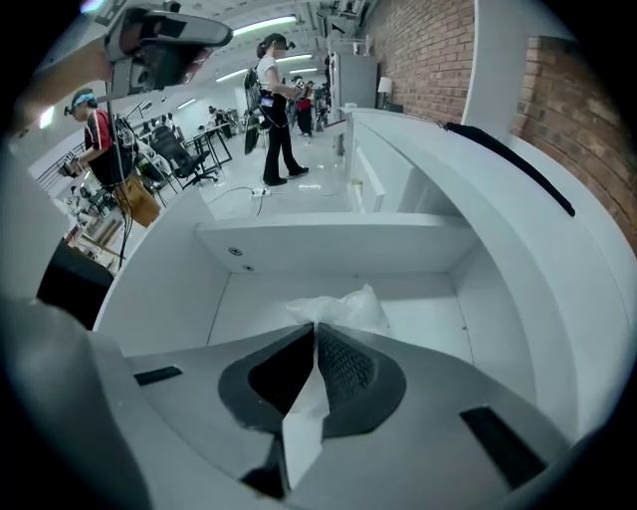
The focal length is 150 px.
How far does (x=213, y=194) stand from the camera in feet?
5.433

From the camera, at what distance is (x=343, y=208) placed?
1.290m

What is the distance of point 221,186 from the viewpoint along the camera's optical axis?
1758 millimetres

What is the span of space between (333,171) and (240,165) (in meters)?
1.590

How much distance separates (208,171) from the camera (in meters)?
1.961

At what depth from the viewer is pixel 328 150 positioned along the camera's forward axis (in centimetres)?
223.5

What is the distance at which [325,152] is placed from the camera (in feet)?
7.159

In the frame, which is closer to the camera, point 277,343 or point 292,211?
point 277,343

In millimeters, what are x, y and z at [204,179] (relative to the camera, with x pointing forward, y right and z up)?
(2010, -1871, 1217)

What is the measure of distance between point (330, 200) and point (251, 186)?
1010 mm

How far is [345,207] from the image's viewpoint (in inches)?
51.11

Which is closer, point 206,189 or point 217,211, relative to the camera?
point 217,211

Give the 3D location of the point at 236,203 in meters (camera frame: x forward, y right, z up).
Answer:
(1.460, -0.867, 0.530)

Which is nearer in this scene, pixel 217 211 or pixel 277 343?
pixel 277 343

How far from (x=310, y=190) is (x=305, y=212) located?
35.4 centimetres

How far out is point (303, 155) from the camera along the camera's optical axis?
213.9cm

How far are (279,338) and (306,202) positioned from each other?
4.554 feet

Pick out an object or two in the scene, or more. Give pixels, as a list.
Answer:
- open desk drawer [327,245]
